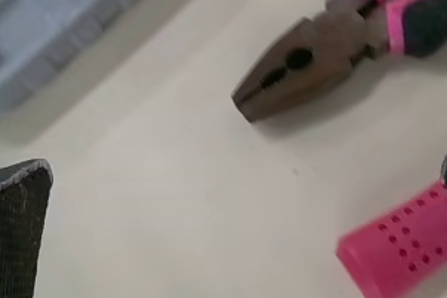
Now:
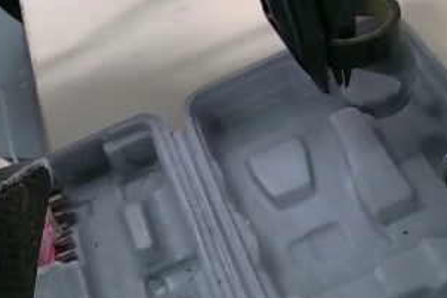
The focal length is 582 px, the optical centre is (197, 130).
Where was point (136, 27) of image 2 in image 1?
out of view
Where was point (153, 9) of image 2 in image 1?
out of view
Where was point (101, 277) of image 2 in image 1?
out of view
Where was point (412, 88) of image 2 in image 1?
out of view
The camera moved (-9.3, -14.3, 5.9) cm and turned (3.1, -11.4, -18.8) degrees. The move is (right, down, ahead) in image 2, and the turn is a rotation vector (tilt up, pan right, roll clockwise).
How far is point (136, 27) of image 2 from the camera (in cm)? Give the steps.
Match in image 1: out of view, so can't triangulate
Depth by eye ≈ 36.7 cm
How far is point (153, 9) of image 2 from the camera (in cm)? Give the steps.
Match in image 1: out of view, so can't triangulate
Depth by eye ≈ 37.2 cm
